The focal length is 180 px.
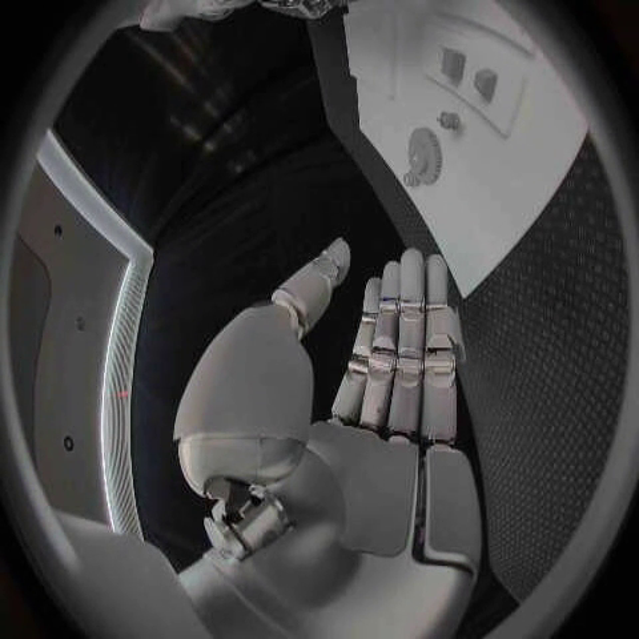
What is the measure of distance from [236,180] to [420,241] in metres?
1.436

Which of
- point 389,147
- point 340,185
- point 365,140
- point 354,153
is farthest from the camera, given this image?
point 340,185

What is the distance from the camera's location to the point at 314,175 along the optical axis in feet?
3.257

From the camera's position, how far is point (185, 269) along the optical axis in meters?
1.079

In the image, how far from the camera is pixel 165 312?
3.404ft

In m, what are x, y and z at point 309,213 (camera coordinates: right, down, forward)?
(-0.068, -0.458, 0.916)

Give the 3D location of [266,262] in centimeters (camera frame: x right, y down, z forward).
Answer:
(-28.4, -23.4, 89.3)

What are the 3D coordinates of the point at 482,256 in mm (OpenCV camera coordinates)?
(174, -55, 146)

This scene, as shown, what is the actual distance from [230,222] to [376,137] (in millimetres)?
1081

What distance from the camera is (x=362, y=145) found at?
0.368 meters

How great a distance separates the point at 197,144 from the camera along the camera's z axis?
85.8cm

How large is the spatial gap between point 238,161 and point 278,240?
0.724 meters

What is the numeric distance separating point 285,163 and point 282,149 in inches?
4.00

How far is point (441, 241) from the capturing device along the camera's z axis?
0.212 m

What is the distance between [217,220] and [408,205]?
130.5cm

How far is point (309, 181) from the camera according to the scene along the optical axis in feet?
3.238

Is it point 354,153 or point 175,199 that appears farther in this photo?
point 175,199

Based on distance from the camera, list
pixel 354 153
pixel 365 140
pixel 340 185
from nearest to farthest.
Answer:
pixel 365 140
pixel 354 153
pixel 340 185

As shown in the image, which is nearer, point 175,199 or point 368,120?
point 368,120

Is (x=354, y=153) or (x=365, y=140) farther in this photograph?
(x=354, y=153)

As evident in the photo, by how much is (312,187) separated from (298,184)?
99mm

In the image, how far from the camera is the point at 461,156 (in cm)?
12.5

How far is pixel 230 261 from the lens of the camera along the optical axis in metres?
0.964
